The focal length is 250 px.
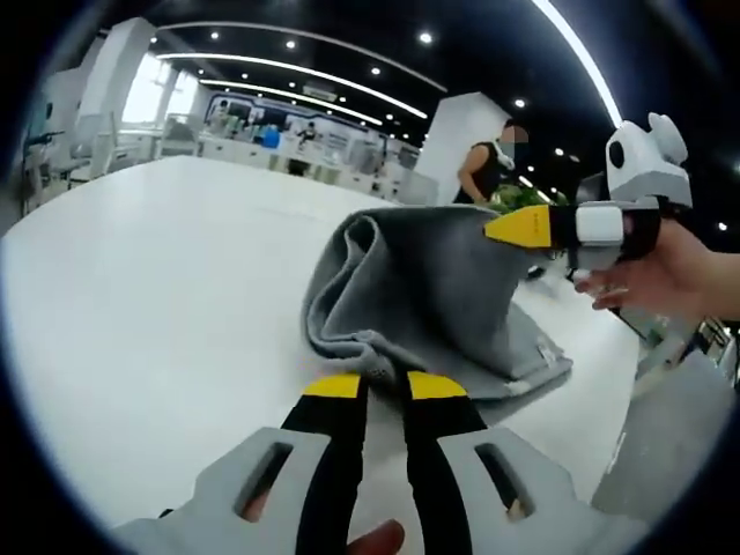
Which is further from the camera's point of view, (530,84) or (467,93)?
(467,93)

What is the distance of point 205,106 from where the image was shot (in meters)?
3.85

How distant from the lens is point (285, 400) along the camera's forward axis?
0.12m

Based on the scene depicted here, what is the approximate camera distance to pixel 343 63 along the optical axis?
3.30m

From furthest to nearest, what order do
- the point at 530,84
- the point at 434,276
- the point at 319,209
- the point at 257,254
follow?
the point at 530,84 > the point at 319,209 > the point at 257,254 > the point at 434,276

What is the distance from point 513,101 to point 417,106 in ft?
7.60

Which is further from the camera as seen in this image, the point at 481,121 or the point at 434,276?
the point at 481,121

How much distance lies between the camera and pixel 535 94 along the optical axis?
2286 mm

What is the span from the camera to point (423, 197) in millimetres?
2566

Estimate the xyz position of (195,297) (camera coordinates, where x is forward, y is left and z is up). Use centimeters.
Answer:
(15.7, 14.8, -2.4)

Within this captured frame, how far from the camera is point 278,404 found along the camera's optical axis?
0.376 ft

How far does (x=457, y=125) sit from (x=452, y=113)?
34.6 cm

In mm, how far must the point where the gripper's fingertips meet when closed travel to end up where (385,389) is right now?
47

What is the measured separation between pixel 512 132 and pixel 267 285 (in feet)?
6.90

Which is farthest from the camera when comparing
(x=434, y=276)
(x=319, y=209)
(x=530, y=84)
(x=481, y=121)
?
(x=481, y=121)

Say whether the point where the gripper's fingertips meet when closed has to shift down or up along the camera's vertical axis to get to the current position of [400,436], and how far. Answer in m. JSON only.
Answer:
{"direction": "down", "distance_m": 0.051}

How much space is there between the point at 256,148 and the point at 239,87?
3.90 meters

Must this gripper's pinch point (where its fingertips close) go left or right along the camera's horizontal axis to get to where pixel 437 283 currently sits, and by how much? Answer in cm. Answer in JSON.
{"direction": "right", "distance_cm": 4.8}

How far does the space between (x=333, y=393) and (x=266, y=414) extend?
6.0 centimetres

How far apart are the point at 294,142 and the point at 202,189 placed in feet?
9.23

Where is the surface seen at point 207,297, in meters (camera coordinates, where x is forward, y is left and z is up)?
(0.164, 0.141, -0.024)

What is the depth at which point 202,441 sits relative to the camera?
0.236 feet

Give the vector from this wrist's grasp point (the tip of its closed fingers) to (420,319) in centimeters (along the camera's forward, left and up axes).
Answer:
(7.3, -3.6, 0.8)

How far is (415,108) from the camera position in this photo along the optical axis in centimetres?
454.3

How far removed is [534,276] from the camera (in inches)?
27.20

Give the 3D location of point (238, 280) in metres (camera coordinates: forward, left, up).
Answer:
(0.203, 0.132, -0.012)

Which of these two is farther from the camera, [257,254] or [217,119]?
[217,119]
